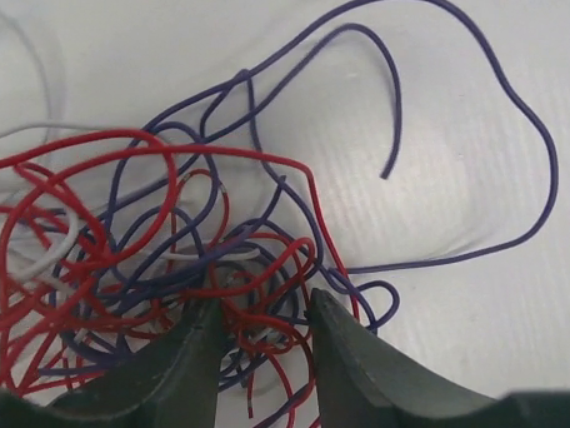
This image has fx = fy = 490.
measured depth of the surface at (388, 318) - 16 cm
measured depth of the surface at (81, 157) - 16 cm
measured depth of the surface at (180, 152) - 15 cm
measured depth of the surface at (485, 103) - 16 cm
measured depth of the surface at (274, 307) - 15 cm
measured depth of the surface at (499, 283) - 16 cm
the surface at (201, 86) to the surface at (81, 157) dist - 4 cm
